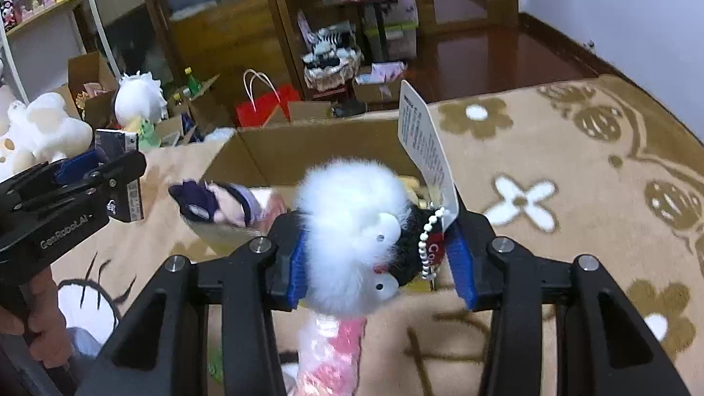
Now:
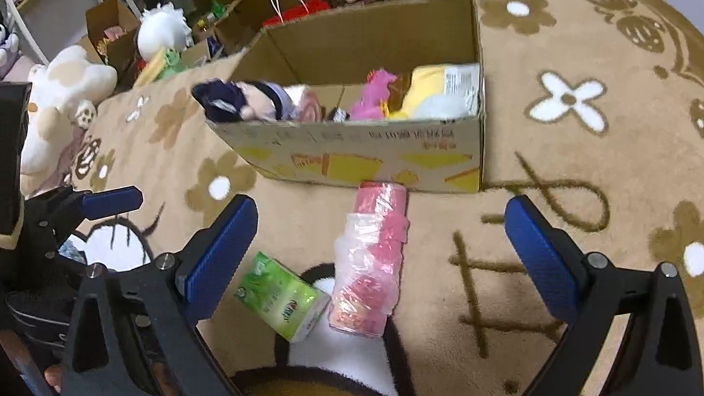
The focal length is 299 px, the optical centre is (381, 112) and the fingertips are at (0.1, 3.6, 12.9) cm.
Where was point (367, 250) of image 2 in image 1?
[327, 342]
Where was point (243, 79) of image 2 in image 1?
[216, 181]
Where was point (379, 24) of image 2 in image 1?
[345, 136]
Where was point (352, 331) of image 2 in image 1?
out of view
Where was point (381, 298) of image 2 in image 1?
[341, 384]
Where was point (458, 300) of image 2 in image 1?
[412, 385]
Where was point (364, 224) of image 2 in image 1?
[324, 319]
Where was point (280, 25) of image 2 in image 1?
[251, 124]
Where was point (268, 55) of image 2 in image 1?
[239, 155]
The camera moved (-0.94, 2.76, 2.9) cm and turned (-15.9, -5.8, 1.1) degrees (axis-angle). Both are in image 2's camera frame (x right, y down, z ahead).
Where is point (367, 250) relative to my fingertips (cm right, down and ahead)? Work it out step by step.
Match in image 1: (327, 342)
Lens distortion: too large to triangulate
Depth ≈ 22.1 cm
Right of the camera ≈ -1.1 cm
Down from the camera ≈ 11.0 cm
From the fingertips = (right, down, depth) - fingertips = (-1.1, 11.0, 22.1) - (0.1, 3.6, 12.9) = (-1.2, 7.4, 9.2) cm
Would the fingertips close on that exact spot? no
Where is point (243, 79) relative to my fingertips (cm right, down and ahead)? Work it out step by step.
Match in image 1: (216, 181)
Lens distortion: too large to triangulate
Depth ≈ 29.5 cm
Right of the camera ≈ -14.8 cm
Down from the camera ≈ -3.5 cm
From the fingertips = (right, down, depth) - fingertips = (-14.8, -3.5, 29.5) - (0.1, 3.6, 12.9) = (-14.9, -7.1, 16.6) cm
Would the fingertips close on that exact spot? no
